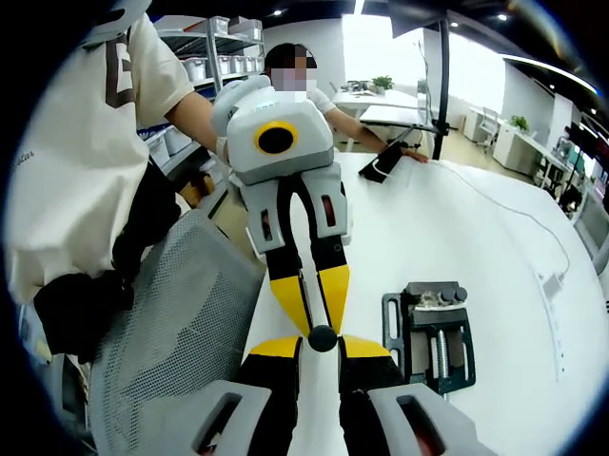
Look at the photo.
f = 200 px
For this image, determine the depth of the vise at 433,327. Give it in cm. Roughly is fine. 20
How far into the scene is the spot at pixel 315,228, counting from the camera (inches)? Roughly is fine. 6
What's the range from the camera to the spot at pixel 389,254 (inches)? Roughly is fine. 13
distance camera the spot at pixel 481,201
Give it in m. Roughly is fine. 0.41
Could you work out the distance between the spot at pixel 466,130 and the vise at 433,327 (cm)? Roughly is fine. 482
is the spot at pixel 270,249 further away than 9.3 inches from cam No.
